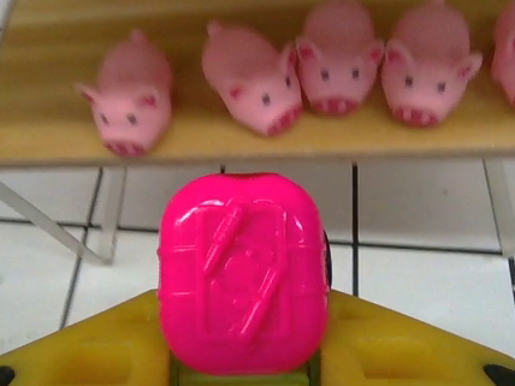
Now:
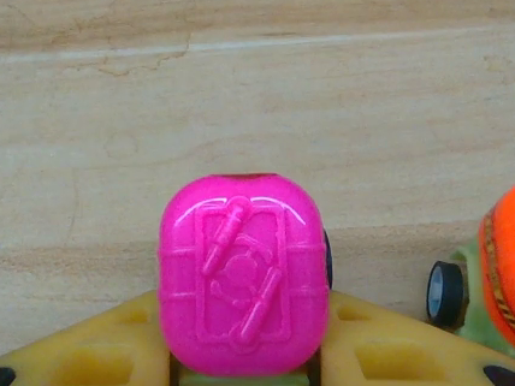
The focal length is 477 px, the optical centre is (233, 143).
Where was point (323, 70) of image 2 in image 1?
out of view
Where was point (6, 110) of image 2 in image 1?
out of view
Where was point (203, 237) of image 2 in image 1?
moved
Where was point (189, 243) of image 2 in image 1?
moved
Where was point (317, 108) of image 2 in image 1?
out of view
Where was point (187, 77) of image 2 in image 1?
out of view
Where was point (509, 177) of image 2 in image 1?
out of view
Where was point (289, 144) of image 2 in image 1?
out of view
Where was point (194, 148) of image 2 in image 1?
out of view
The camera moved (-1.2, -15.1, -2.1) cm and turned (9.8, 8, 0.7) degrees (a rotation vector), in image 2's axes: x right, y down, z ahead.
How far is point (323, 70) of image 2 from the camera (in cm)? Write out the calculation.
In image 1: out of view, so can't triangulate
Depth ≈ 15.0 cm
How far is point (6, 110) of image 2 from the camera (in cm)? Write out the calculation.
In image 1: out of view, so can't triangulate
Depth ≈ 14.5 cm
